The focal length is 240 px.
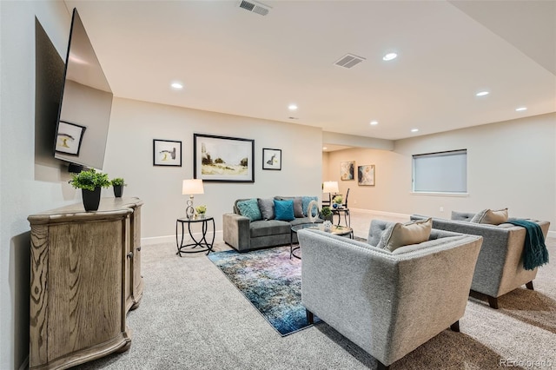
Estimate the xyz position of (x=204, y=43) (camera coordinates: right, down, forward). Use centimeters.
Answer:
(-75, -145, 250)

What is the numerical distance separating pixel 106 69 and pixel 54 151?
6.64 ft

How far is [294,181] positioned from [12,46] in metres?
5.06

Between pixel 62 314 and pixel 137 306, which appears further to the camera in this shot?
pixel 137 306

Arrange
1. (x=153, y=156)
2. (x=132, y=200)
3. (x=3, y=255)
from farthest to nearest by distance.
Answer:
(x=153, y=156)
(x=132, y=200)
(x=3, y=255)

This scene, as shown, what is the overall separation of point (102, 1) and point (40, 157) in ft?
4.39

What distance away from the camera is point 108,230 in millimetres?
1568

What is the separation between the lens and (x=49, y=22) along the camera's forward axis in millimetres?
1745

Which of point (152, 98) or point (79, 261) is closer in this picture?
point (79, 261)

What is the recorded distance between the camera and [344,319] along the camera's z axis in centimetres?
159

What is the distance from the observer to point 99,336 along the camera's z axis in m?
1.55

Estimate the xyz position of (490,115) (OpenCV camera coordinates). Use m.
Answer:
(4.53, -1.47, 5.20)

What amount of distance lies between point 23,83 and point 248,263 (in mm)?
2832

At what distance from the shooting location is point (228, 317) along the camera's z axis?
6.81 feet

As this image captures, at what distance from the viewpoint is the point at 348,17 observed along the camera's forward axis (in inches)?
83.0

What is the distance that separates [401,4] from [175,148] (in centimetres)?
396

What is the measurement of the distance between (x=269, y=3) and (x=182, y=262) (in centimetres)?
322

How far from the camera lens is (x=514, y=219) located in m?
2.60

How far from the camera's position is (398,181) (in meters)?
8.02

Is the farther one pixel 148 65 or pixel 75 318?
pixel 148 65

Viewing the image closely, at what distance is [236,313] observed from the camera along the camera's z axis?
2141mm

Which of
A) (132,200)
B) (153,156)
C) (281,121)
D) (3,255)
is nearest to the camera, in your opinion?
(3,255)

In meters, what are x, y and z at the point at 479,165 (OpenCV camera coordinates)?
(5.02, -0.49, 6.05)
